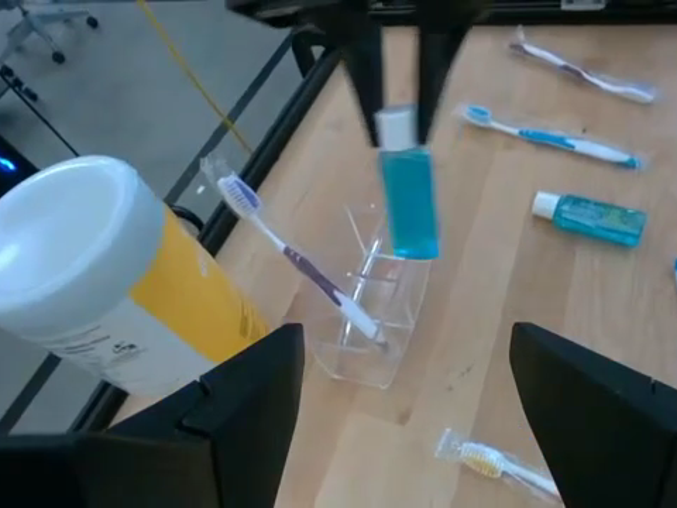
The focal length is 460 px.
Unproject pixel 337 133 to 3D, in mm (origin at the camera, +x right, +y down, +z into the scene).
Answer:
(0, -146, 558)

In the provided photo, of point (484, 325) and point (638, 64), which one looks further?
point (638, 64)

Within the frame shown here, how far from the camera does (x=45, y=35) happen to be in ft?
10.226

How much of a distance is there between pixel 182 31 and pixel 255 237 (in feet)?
9.277

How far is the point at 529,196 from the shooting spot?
0.428 meters

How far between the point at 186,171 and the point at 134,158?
34.8cm

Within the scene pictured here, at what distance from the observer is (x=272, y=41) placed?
2476mm

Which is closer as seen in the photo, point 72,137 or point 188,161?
point 188,161

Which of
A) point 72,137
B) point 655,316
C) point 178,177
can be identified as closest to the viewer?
point 655,316

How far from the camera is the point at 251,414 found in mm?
72

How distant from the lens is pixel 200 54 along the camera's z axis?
2.609 metres

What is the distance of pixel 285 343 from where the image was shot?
3.66 inches

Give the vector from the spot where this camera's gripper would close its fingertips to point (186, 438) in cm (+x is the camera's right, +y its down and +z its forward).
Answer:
(-3.5, 0.3, -5.0)

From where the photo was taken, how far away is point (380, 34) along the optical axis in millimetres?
255

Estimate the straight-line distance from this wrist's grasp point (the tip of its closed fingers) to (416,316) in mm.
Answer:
288

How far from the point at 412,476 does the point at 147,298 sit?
216mm

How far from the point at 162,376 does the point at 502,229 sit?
1.007ft

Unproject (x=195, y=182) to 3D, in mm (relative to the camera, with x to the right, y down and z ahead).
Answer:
(-605, -302, 1979)

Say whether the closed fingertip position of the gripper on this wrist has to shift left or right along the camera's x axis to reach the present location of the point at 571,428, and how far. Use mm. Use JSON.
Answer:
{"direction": "right", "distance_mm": 25}

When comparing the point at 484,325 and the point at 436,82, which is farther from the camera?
the point at 484,325

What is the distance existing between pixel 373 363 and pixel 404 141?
0.669 ft

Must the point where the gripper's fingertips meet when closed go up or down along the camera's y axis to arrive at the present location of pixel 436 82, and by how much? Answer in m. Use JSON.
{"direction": "up", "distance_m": 0.107}

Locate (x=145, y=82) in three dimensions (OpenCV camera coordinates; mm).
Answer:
(-1064, -950, 2591)

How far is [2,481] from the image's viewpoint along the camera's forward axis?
1.49 inches

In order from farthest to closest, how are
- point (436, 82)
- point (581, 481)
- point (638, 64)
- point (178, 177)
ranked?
point (178, 177), point (638, 64), point (436, 82), point (581, 481)

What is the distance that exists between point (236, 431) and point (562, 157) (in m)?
0.464

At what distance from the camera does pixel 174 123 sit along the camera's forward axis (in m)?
2.278
